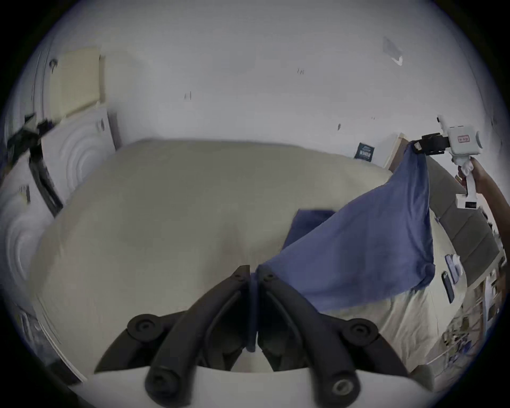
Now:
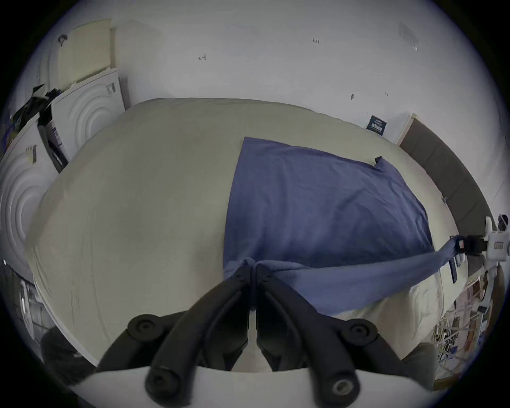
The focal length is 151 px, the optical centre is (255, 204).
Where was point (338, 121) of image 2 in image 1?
[325, 155]
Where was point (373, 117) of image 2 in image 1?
[361, 144]
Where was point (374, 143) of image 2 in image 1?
[363, 171]
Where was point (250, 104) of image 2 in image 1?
[237, 147]
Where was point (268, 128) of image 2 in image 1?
[254, 181]
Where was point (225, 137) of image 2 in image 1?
[212, 198]
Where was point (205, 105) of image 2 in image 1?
[192, 151]
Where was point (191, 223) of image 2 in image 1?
[186, 301]
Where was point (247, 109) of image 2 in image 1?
[234, 154]
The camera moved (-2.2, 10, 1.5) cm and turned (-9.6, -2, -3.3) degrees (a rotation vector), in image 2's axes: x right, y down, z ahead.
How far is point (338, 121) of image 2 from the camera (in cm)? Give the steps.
Same point in image 1: (325, 155)
Lens distortion: too large to triangulate
Depth by eye ≈ 74.8 cm
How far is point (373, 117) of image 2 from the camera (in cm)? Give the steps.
Same point in image 1: (361, 144)
Lens distortion: too large to triangulate
Depth by eye ≈ 77.2 cm
